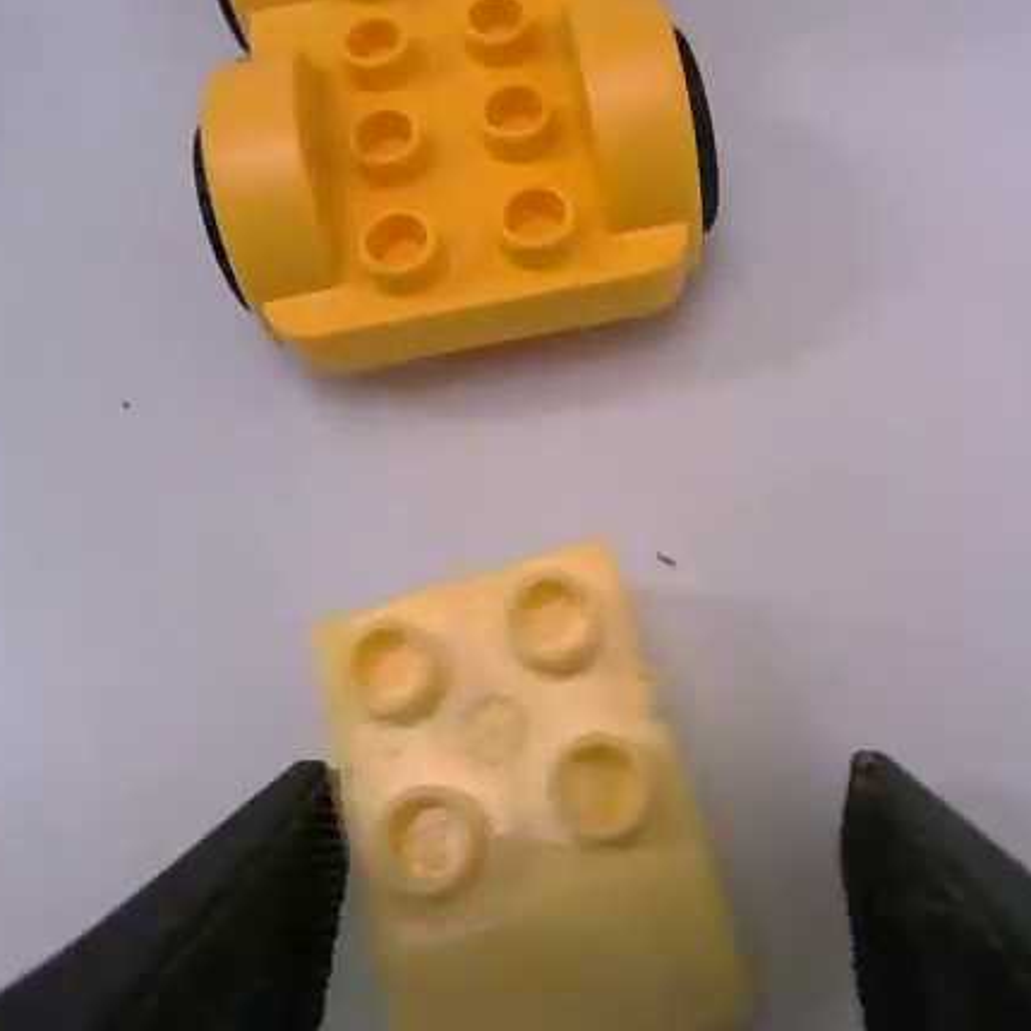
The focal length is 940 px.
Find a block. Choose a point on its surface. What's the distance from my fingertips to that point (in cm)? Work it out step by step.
Where the fingertips would meet: at (590, 811), depth ≈ 9.5 cm
Block: at (555, 924), depth ≈ 8.3 cm
Ahead = object depth - fingertip depth = 8.3 - 9.5 = -1.2 cm
Right of the fingertips ≈ -0.3 cm
Down from the fingertips ≈ 0.6 cm
Straight-line distance = √(ahead² + right² + down²) = √((-1.2)² + (-0.3)² + 0.6²) = 1.4 cm
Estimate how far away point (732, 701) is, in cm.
10.9
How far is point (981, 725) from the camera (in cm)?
10.6
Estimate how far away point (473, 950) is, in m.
0.082
